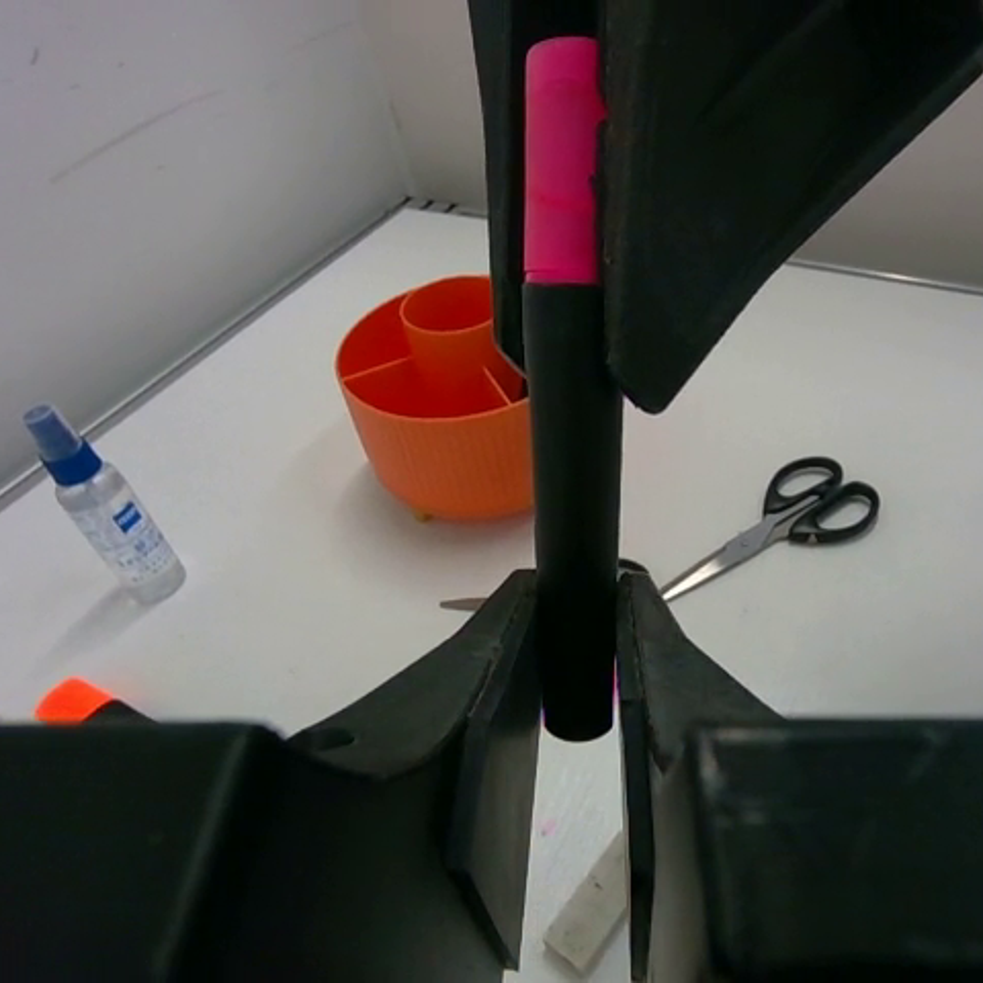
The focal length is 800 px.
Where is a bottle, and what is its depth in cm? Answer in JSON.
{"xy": [97, 496], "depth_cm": 40.5}
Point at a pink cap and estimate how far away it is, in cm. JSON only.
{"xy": [566, 111], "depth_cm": 10.6}
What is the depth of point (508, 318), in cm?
12.8
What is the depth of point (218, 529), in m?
0.498
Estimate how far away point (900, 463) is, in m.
0.500
